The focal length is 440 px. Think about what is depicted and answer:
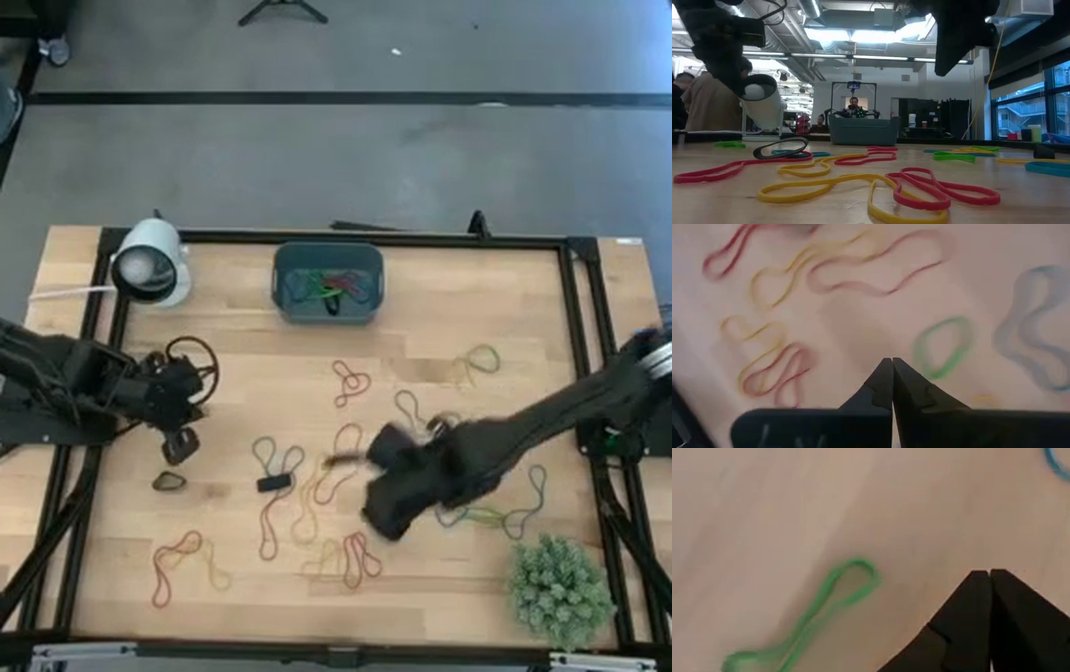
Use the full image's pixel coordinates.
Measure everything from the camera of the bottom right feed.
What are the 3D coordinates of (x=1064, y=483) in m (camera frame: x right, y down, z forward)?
(0.093, -0.036, 0.199)

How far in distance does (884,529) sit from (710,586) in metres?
0.078

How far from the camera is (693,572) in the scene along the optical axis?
0.653 feet

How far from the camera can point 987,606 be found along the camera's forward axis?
0.269 feet

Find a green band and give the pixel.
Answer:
(802, 631)

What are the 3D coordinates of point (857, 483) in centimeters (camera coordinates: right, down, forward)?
(-0.6, -3.5, 20.0)

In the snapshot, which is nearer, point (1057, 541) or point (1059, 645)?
point (1059, 645)

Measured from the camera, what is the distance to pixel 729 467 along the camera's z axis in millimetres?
201

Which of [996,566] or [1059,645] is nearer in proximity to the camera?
[1059,645]

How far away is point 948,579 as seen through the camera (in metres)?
0.198

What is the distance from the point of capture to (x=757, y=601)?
0.198 metres

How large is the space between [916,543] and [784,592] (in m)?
0.061

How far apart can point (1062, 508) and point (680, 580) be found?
6.86 inches

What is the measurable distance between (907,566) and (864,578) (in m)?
0.020

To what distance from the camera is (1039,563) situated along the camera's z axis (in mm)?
197

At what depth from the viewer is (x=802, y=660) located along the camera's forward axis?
196 mm

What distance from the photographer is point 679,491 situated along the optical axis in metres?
0.201
